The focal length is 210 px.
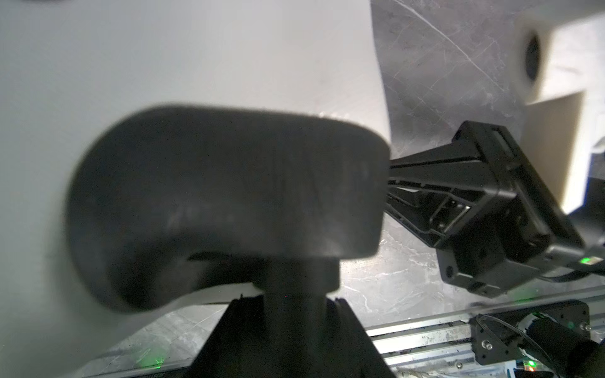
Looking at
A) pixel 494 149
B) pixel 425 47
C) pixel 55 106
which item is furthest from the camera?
pixel 425 47

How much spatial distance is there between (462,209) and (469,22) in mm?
368

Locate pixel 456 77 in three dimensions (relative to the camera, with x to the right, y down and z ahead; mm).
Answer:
(261, -169, 331)

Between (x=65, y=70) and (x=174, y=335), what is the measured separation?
1.236ft

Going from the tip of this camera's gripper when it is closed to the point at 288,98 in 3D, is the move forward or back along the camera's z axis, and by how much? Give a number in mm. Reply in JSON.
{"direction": "back", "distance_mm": 44}

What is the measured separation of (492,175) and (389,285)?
0.877ft

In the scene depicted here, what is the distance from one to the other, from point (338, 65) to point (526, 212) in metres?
0.133

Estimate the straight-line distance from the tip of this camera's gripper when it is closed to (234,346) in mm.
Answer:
39

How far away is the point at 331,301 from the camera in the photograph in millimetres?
69

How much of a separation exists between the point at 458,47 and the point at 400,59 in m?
0.097

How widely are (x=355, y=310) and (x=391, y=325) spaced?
0.064 metres

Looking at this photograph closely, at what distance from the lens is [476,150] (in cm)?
13.2

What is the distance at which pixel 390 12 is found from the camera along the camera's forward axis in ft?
1.047

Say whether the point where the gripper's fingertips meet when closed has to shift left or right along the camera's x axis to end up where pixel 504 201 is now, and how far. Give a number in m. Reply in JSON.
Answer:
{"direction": "right", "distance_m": 0.121}

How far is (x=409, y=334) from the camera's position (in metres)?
0.341

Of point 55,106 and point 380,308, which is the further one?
point 380,308

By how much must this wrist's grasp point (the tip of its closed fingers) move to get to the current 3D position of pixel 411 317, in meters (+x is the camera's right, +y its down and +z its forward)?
(0.198, 0.142, 0.248)

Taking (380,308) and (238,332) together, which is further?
(380,308)

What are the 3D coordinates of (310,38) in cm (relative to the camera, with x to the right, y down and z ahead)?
(0.5, -3.6, 5.2)

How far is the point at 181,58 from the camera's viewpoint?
0.049 meters

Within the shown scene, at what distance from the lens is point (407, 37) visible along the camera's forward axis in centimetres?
32.3

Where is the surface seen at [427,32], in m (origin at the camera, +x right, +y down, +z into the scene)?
(0.211, -0.230, 0.325)

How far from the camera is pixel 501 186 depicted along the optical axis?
4.59 inches

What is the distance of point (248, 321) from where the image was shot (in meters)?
0.064

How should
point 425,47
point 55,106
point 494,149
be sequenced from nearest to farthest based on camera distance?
point 55,106, point 494,149, point 425,47

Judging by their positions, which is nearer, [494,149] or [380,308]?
[494,149]

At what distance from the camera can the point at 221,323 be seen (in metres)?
0.065
